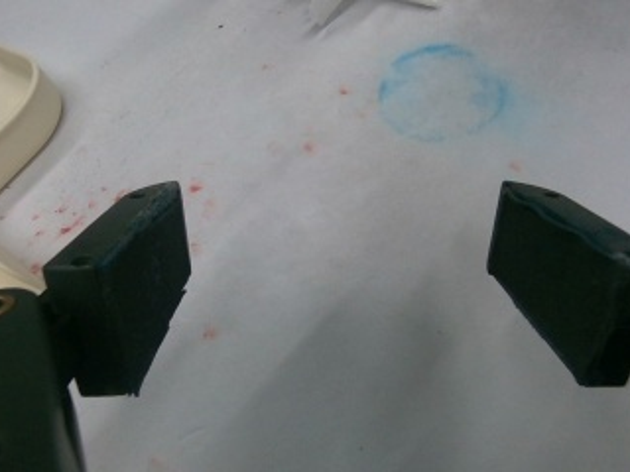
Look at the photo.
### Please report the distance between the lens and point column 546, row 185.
Looks like 129 mm.

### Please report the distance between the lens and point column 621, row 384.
Looks like 76 mm.

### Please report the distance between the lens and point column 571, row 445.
Looks like 96 mm.

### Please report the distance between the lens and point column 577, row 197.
Looks like 125 mm.

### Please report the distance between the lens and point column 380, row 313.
Looks like 121 mm.

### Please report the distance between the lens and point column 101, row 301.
Looks like 70 mm.

